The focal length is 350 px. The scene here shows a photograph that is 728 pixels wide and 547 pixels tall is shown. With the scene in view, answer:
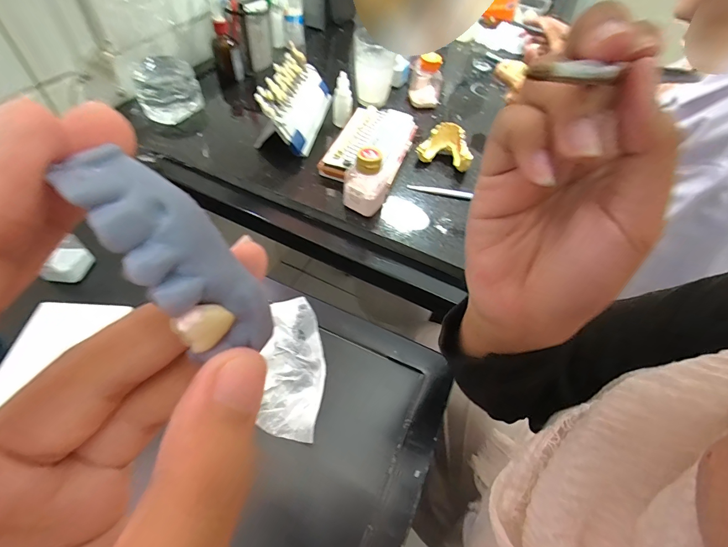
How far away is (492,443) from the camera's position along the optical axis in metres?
0.45

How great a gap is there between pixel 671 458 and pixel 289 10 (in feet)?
2.81

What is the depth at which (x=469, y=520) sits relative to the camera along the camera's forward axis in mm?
375

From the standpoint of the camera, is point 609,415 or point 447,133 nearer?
point 609,415

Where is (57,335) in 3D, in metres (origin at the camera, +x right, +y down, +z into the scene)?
(-0.302, 0.061, 0.348)

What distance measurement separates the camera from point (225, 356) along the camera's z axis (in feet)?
0.24

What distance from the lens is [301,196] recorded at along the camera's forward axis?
43.6 centimetres

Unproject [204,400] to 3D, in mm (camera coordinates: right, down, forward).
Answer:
(-30, 24, 67)

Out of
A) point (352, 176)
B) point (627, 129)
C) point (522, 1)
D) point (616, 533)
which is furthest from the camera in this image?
point (522, 1)

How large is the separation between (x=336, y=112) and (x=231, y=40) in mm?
220

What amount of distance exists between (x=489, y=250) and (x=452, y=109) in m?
0.53

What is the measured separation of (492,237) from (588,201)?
0.122 ft

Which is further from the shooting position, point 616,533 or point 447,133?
point 447,133

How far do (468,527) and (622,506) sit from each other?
0.27 metres

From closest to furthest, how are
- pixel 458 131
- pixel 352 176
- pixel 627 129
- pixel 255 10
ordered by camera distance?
1. pixel 627 129
2. pixel 352 176
3. pixel 458 131
4. pixel 255 10

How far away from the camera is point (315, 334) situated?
1.286 feet

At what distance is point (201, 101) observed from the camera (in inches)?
21.71

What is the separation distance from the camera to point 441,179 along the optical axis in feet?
1.57

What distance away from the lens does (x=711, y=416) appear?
0.14m

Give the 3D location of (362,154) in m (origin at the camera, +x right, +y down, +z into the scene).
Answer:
(-0.001, -0.127, 0.377)

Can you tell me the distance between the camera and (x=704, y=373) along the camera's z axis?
140 millimetres

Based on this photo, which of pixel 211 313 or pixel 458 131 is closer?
pixel 211 313

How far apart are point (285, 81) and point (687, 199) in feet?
1.64
